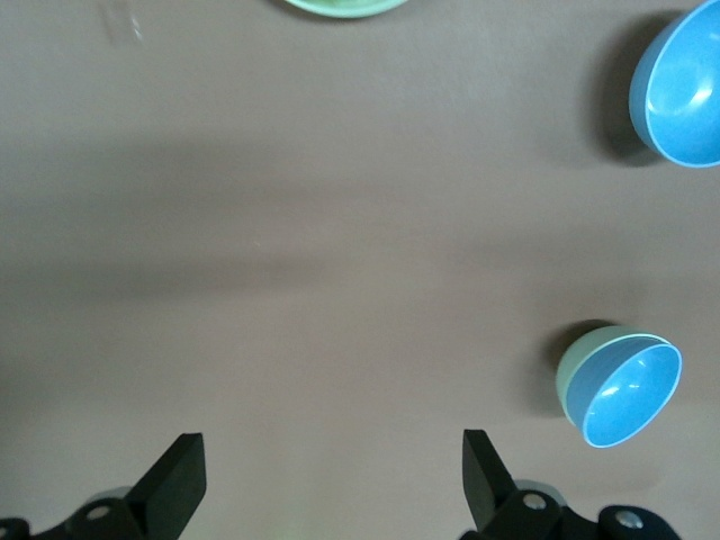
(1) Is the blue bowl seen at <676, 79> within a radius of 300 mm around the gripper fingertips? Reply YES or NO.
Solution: NO
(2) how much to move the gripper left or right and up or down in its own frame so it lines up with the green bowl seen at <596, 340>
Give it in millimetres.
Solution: Move the gripper 262 mm right and 35 mm down.
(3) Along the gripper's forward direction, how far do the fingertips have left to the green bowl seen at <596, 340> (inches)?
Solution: Around 11.9 in to go.
